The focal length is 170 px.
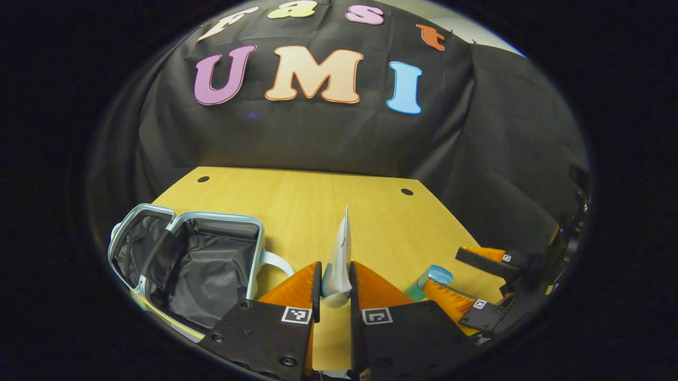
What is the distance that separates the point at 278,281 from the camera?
26.3 centimetres

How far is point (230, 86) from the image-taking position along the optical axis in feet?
1.35

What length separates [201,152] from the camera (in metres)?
0.55

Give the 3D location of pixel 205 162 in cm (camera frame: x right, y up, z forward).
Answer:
(-60.4, 16.4, 58.4)

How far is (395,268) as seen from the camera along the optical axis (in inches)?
12.97

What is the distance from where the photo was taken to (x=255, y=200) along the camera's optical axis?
0.48 meters

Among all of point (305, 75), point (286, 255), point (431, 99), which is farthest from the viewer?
point (431, 99)

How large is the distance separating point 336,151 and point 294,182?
8.73 inches

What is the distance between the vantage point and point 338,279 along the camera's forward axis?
0.321 ft

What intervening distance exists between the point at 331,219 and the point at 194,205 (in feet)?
1.48

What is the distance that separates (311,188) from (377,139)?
0.35 metres

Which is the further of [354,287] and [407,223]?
[407,223]

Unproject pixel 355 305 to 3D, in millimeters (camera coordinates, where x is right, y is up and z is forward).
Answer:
(9, -69, 74)

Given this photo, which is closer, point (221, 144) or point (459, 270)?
point (459, 270)

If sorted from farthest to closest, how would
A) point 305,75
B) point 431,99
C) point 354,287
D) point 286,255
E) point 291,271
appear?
point 431,99
point 305,75
point 286,255
point 291,271
point 354,287

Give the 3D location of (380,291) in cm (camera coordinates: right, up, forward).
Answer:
(2.6, -6.8, 8.7)

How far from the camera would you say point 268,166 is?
657 mm

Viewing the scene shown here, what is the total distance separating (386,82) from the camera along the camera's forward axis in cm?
51.4

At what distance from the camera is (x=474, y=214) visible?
0.72 meters

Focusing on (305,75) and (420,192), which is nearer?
(305,75)

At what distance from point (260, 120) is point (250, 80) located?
0.20 metres

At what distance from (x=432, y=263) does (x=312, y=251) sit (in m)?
0.30

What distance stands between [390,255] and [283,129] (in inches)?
23.27
